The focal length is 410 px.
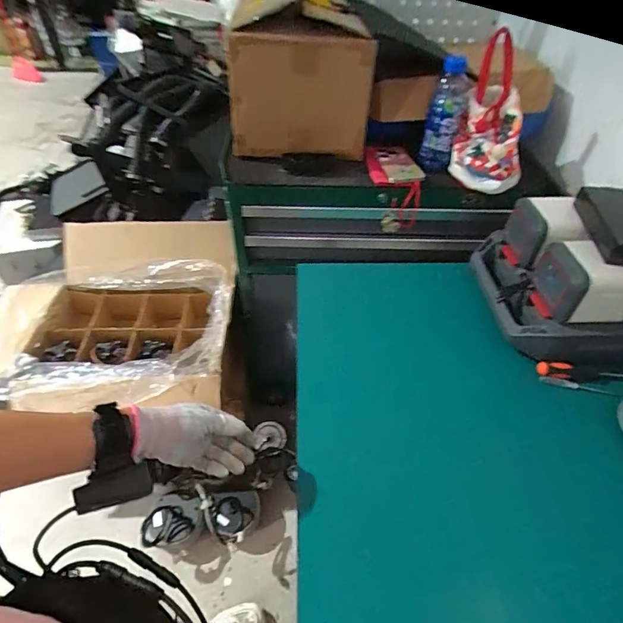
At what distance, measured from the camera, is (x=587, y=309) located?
622mm

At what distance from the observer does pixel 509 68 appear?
31.98 inches

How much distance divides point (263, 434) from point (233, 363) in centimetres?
25.1

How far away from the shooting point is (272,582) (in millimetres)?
1110

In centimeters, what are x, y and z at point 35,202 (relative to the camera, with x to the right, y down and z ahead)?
(-121.6, -48.0, 181.3)

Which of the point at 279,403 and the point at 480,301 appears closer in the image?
the point at 480,301

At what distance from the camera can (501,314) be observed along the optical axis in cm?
72.4

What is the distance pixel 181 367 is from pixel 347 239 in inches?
21.19

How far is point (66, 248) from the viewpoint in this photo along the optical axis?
51.07 inches

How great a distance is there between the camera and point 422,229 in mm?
915

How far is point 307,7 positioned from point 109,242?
0.876 meters

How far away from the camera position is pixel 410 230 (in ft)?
2.994

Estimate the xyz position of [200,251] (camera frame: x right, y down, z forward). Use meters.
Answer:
(-0.348, -0.189, 1.292)

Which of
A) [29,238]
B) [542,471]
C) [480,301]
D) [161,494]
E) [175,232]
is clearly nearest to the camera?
[542,471]

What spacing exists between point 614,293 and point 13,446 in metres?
0.749

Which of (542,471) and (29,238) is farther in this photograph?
(29,238)

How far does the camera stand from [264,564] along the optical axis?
1133mm

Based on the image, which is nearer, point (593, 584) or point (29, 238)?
point (593, 584)

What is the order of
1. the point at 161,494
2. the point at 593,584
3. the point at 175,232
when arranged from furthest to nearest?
1. the point at 175,232
2. the point at 161,494
3. the point at 593,584

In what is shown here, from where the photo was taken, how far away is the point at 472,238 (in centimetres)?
95.4

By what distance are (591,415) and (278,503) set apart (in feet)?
2.873

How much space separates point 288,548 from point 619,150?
1246 millimetres

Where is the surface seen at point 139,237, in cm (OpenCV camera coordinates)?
(-53.1, -22.9, 127.5)
